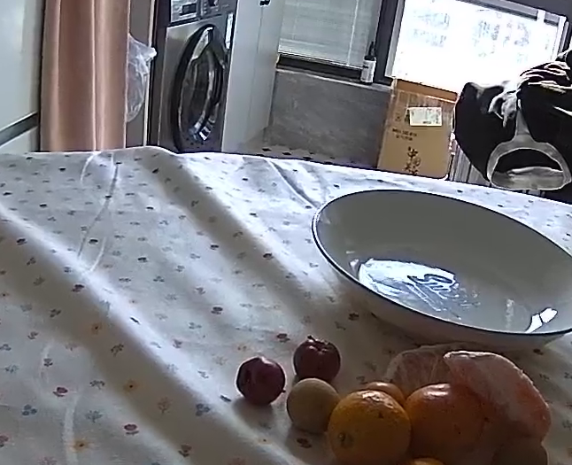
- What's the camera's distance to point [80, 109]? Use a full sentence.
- The camera sees point [80, 109] at a depth of 4.4 ft.
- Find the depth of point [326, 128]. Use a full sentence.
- The camera is separated from point [326, 128] by 9.9 ft.
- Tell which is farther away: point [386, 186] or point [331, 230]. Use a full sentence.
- Between point [386, 186] and point [331, 230], the one lying at greater depth is point [386, 186].
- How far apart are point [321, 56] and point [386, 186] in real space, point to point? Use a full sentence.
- The distance separating point [321, 56] and point [386, 186] is roughly 8.2 ft.
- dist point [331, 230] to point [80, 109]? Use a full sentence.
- The estimated distance from point [80, 109] to point [331, 230] is 3.3 ft.
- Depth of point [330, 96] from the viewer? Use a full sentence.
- The depth of point [330, 96] is 9.7 ft.
